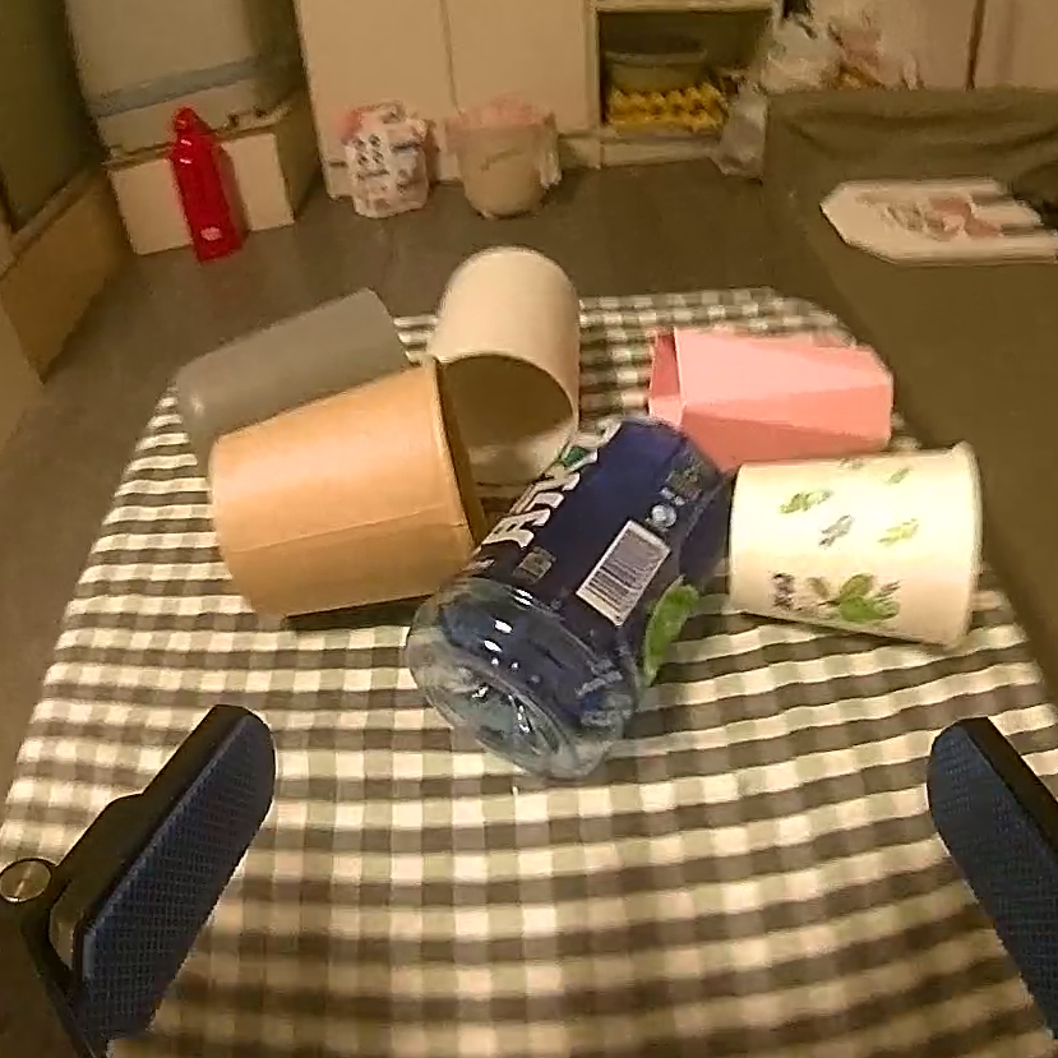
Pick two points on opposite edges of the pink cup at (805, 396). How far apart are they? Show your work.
Real size ≈ 10.9 cm
Endpoints: (647, 396), (892, 396)
Size in pixels = 892 - 647 = 245 px
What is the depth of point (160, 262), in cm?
170.6
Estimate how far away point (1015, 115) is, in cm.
99.8
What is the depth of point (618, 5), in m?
1.68
